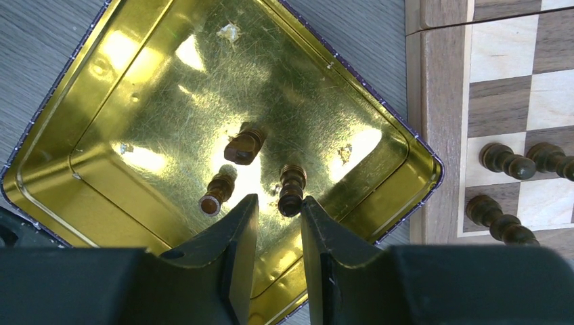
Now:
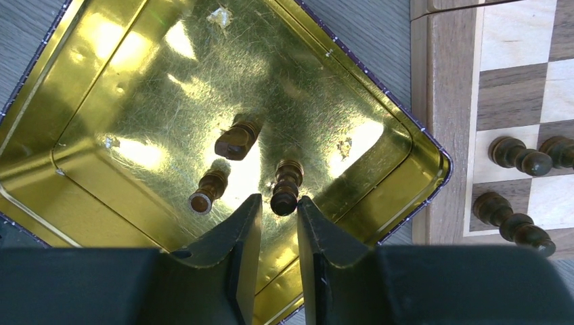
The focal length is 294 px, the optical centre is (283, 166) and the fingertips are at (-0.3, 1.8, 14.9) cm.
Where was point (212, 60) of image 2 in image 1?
[221, 72]
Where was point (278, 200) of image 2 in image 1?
[285, 202]
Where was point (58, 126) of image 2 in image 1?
[76, 133]
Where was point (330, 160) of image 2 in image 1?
[331, 165]
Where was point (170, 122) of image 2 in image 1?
[181, 130]
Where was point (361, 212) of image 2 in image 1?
[361, 214]
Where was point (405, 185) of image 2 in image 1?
[401, 188]
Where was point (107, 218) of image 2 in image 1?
[120, 219]
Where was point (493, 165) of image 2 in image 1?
[483, 170]
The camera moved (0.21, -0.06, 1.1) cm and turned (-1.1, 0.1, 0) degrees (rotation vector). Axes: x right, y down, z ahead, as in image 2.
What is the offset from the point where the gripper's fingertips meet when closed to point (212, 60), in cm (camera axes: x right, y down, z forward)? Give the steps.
Match in image 1: (221, 72)
Lens distortion: small
Without the rotation = (221, 72) rotated by (1.1, -0.1, 0) degrees = (220, 66)
Parallax in x = 220 − 212 = 8 px, too small to triangulate
Estimated depth ≈ 16.4 cm
Right of the camera = (x − centre x) × depth / focal length = (212 − 283) × 16.4 / 294 = -4.0 cm
Down from the camera = (y − centre y) × depth / focal length = (60 − 166) × 16.4 / 294 = -5.9 cm
From the fingertips = (right, down, depth) − fingertips = (-4.0, -5.9, 16.4) − (-0.3, 1.8, 14.9) = (-3.7, -7.7, 1.5) cm
Is that point where the fingertips would close? no
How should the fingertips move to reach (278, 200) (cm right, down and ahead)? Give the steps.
Match in image 1: (285, 202)
Lens distortion: small
Without the rotation = (285, 202) rotated by (1.1, -0.1, 0) degrees = (284, 196)
Parallax in x = 284 − 278 = 6 px, too small to triangulate
Estimated depth ≈ 14.0 cm
Right of the camera = (x − centre x) × depth / focal length = (278 − 283) × 14.0 / 294 = -0.2 cm
Down from the camera = (y − centre y) × depth / focal length = (200 − 166) × 14.0 / 294 = 1.6 cm
From the fingertips = (right, down, depth) − fingertips = (-0.2, 1.6, 14.0) − (-0.3, 1.8, 14.9) = (0.1, -0.2, -0.9) cm
Is that point where the fingertips would close? yes
